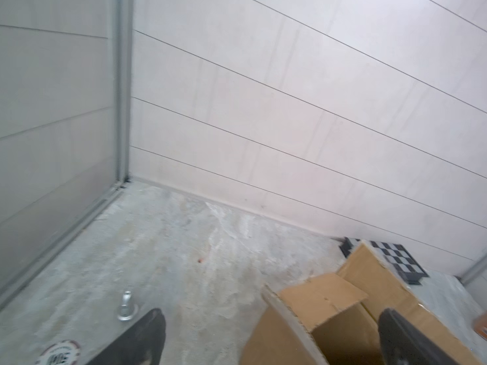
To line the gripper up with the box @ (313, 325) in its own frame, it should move 5 centimeters right and 13 centimeters down.
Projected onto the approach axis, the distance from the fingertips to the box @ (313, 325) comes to 9 centimeters.
